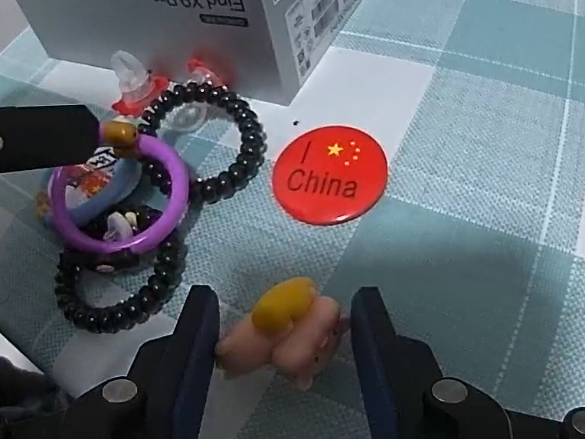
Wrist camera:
Kindly provide the distance between the teal checked cloth at pixel (552, 231) and the red badge at pixel (331, 172). No need to be exact. Reply in plain English.
Somewhere around 8 centimeters.

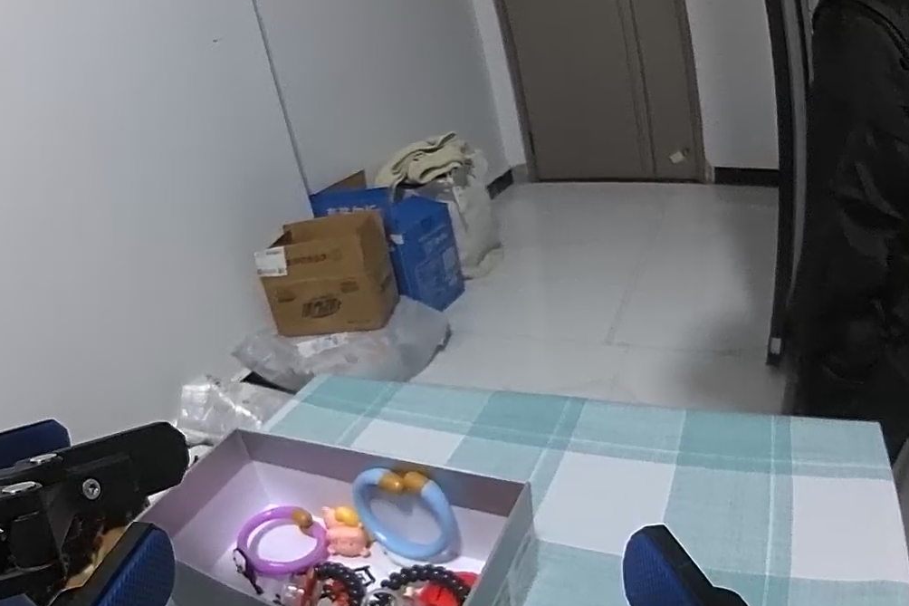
Kindly provide the distance between the box at pixel (329, 276) and the black bag at pixel (846, 330). No need to be exact. Reply in plain English.
Somewhere around 99 centimeters.

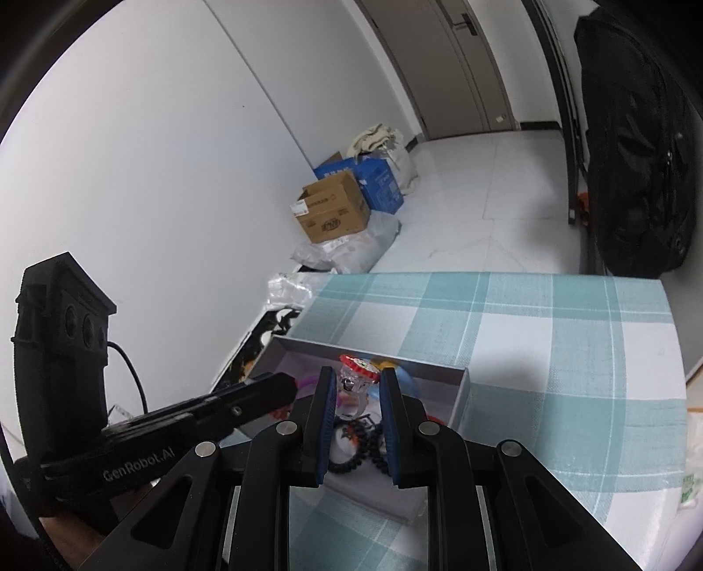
Kindly provide the distance between the plastic bag at pixel (357, 252) and the box at pixel (330, 209). No need to be exact. Reply in plain English.
Somewhere around 21 centimeters.

